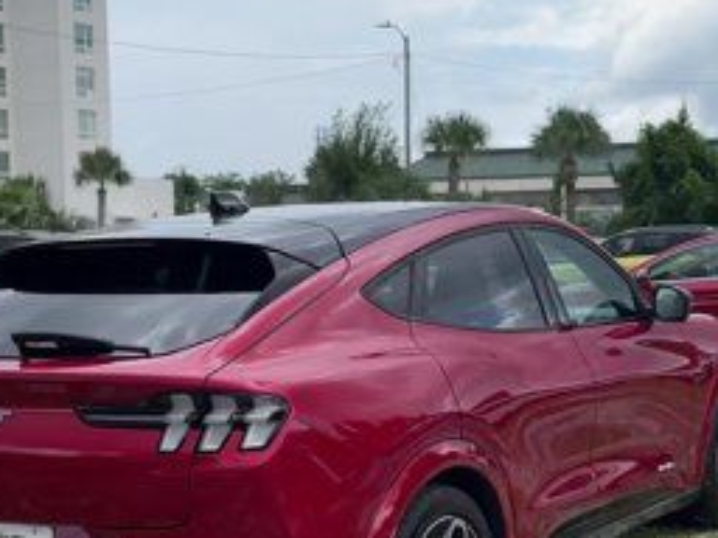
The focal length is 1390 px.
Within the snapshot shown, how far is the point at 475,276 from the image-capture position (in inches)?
190

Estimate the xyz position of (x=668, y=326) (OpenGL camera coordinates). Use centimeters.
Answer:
(136, -25, -607)

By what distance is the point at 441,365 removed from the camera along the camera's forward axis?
425 centimetres

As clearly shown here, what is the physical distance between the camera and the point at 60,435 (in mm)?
3653

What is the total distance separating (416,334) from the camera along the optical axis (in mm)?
4285

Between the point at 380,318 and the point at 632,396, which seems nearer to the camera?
the point at 380,318

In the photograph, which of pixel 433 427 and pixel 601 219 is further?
pixel 601 219

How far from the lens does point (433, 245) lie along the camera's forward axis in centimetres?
466

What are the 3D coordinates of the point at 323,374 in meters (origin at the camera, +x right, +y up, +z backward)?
(-0.09, -0.29, -3.77)

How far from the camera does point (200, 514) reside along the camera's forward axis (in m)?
3.52

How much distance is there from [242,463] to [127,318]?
2.10ft

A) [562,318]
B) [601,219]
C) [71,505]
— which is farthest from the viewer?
[601,219]

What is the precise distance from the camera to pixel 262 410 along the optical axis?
3.56 m

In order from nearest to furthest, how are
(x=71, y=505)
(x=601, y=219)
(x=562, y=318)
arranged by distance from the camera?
(x=71, y=505) < (x=562, y=318) < (x=601, y=219)

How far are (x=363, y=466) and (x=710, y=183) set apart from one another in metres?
47.4

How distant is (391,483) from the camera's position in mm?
3855

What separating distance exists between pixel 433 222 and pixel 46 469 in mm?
1709

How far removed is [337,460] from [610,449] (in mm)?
1915

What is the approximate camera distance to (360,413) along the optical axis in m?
3.79

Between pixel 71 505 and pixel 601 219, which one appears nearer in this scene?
pixel 71 505

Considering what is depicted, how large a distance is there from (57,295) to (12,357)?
1.05ft

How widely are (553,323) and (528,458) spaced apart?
685 mm

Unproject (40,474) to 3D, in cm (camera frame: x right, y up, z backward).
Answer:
(-84, -55, -367)
